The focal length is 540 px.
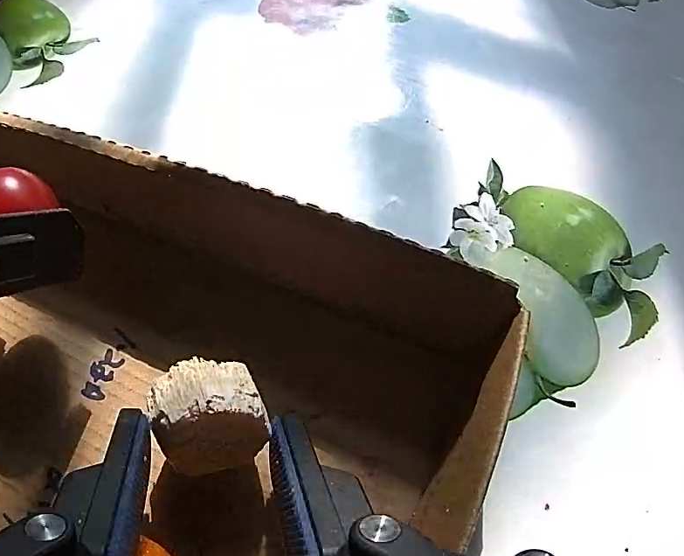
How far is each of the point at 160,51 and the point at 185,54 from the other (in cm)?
1.4

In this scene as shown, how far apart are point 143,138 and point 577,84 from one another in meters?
0.191

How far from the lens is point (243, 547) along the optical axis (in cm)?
12.0

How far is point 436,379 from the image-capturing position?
5.62 inches

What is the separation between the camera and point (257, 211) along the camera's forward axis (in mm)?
133

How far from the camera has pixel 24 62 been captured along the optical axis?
0.697 feet

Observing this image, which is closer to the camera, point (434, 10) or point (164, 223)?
point (164, 223)

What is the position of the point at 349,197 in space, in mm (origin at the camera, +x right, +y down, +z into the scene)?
(3, -27, 179)

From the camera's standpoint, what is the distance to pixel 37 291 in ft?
0.501

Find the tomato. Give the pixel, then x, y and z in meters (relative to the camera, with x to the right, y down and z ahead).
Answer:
(8, 191), at (-0.087, -0.024, 0.121)

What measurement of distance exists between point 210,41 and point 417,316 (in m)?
0.169

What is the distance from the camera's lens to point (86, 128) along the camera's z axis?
198mm

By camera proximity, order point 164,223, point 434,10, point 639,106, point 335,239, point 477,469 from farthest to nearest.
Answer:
point 434,10 → point 639,106 → point 164,223 → point 335,239 → point 477,469

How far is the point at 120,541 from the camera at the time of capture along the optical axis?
0.234ft

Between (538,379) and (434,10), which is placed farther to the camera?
(434,10)

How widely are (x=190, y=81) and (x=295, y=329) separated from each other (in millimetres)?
127

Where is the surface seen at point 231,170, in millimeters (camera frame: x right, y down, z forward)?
(-38, -38, 185)

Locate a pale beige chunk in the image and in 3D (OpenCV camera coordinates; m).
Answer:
(209,417), at (-0.027, 0.029, 0.106)

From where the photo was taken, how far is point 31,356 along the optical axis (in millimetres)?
141
